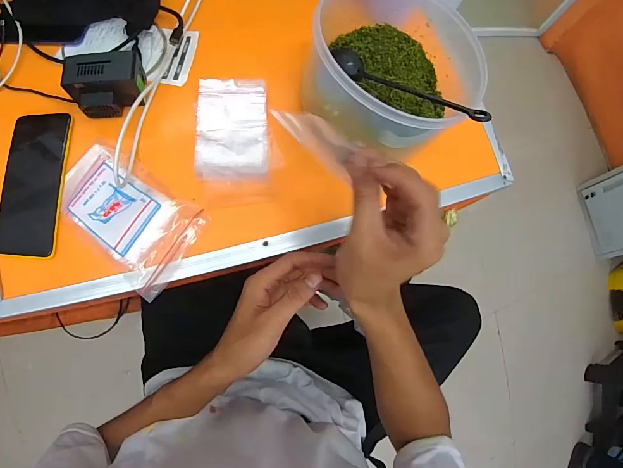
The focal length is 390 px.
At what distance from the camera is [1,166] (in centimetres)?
31.8

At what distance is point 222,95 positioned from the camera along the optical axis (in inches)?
15.41

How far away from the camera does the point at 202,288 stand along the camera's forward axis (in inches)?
22.24

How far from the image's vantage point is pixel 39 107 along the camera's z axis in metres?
0.336

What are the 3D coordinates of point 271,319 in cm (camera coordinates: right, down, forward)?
(-3.4, 7.5, 33.6)

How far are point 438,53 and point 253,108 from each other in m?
0.216

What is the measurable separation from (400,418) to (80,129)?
0.471 metres

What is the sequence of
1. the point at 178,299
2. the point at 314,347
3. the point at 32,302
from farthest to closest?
the point at 314,347, the point at 178,299, the point at 32,302

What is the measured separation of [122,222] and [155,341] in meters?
0.308

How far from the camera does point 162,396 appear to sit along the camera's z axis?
0.346 m

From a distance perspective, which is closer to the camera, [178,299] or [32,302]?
[32,302]

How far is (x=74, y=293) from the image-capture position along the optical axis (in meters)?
0.326

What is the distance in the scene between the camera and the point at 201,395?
0.339 meters

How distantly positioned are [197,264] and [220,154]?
0.112 meters

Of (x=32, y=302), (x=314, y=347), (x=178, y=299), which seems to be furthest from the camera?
(x=314, y=347)

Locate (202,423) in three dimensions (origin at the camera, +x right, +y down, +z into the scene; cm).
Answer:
(-11.6, 22.0, 39.5)

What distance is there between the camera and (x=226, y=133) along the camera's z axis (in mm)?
384

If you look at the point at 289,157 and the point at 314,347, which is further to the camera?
the point at 314,347

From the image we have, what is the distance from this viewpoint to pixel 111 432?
1.114 feet

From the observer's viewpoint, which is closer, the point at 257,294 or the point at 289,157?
the point at 257,294

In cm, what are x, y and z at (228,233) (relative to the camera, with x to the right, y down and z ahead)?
(-7.9, -0.1, 36.7)

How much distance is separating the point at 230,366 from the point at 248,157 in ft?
0.670

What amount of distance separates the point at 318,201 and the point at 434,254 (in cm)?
16.3
